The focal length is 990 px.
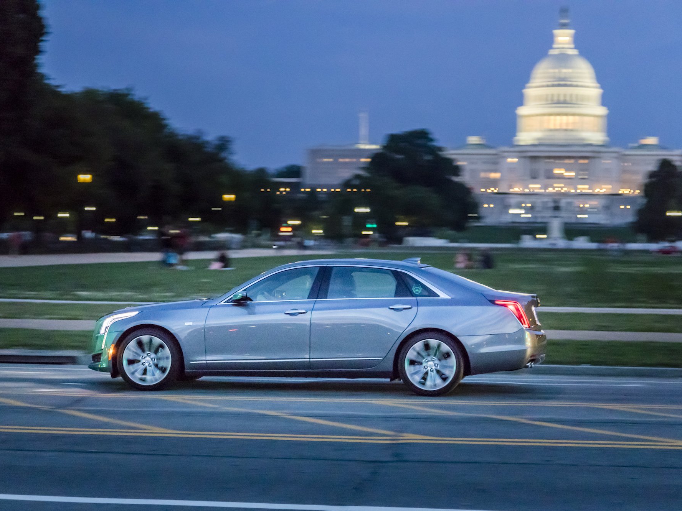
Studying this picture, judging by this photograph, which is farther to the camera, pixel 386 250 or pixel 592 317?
pixel 386 250

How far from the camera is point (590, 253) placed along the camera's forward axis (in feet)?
228

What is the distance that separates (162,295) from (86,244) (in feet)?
122

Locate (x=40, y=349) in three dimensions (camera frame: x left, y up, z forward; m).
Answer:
(4.53, -1.41, 14.89)

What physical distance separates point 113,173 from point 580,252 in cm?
3418

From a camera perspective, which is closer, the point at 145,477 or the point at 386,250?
the point at 145,477

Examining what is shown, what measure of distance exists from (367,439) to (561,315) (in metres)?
14.5

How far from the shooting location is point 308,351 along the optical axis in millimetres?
10341

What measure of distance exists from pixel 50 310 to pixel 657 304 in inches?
620

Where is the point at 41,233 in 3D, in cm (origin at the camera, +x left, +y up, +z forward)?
(2033, 149, 6715)

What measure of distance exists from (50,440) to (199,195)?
64028 millimetres

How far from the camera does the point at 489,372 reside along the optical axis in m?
10.5

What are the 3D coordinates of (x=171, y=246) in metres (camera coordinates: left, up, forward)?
(6.74, 0.35, 39.39)

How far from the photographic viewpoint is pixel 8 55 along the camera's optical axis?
45255mm

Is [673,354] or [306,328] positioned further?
[673,354]

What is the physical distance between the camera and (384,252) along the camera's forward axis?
60805mm

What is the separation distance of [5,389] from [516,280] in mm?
25096

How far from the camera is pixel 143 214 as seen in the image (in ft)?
230

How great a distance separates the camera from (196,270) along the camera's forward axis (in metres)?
37.0

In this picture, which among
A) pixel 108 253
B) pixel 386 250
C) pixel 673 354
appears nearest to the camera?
pixel 673 354

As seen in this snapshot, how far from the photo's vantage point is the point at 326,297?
34.5 ft

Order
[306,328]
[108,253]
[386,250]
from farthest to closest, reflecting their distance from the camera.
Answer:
1. [386,250]
2. [108,253]
3. [306,328]

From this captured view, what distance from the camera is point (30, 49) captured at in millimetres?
46386
